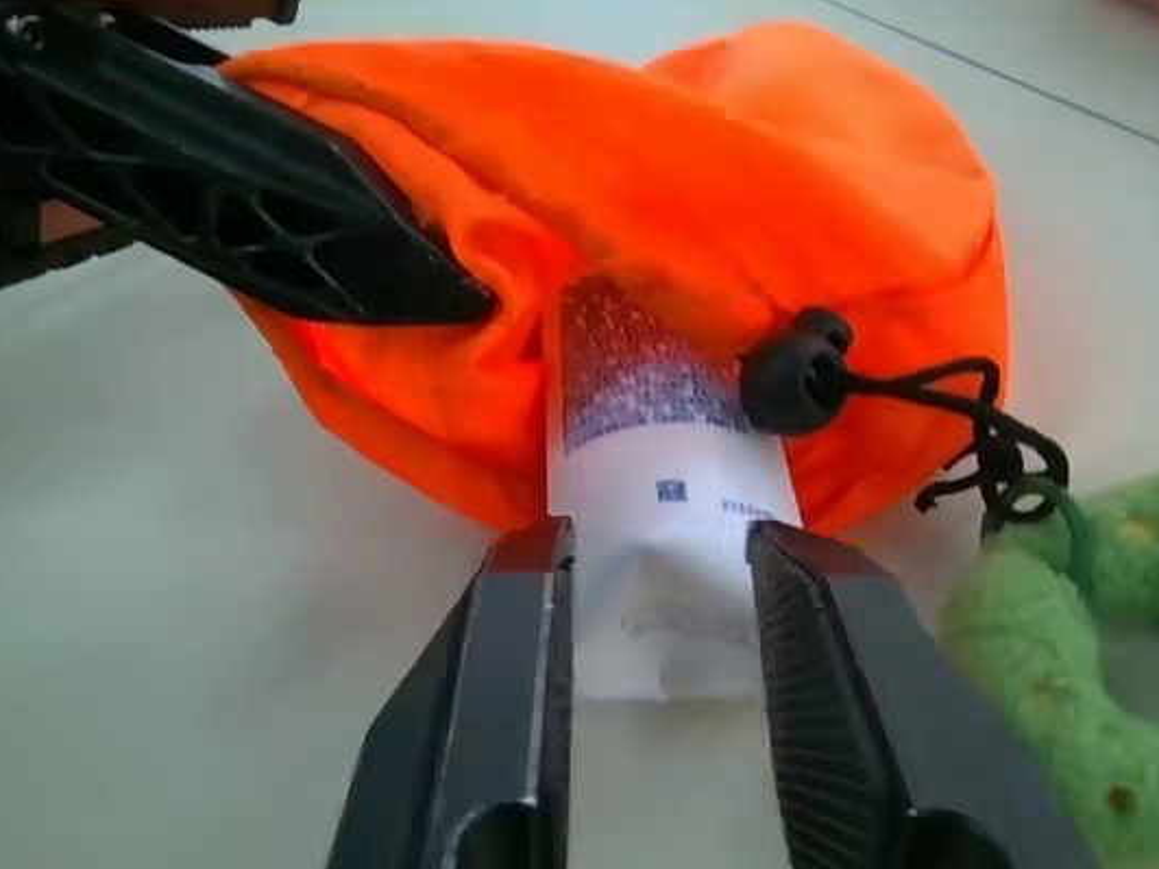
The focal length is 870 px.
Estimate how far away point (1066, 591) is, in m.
0.14
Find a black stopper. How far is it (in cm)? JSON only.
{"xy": [802, 373], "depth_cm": 12.8}
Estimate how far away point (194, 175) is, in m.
0.12
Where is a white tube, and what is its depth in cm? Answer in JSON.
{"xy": [663, 471], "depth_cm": 12.3}
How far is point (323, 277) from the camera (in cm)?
12.8
